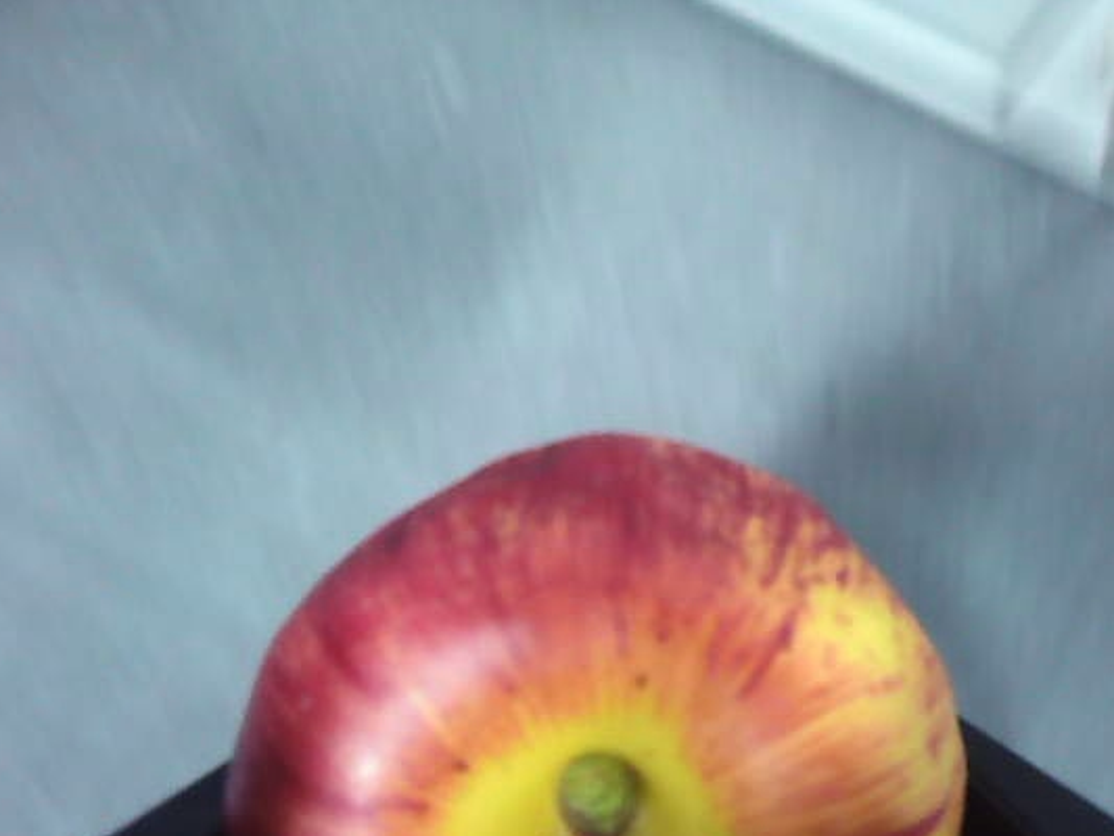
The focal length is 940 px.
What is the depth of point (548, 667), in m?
0.072
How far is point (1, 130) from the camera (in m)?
0.303
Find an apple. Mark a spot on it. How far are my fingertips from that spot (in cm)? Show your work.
Where the fingertips would meet: at (626, 720), depth ≈ 12.3 cm
Apple: at (602, 726), depth ≈ 7.3 cm
Forward = object depth − fingertip depth = 7.3 − 12.3 = -5.0 cm
Right of the fingertips ≈ -0.2 cm
Down from the fingertips ≈ -1.2 cm
Straight-line distance = √(forward² + right² + down²) = √((-5.0)² + (-0.2)² + (-1.2)²) = 5.1 cm
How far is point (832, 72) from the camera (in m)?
0.310
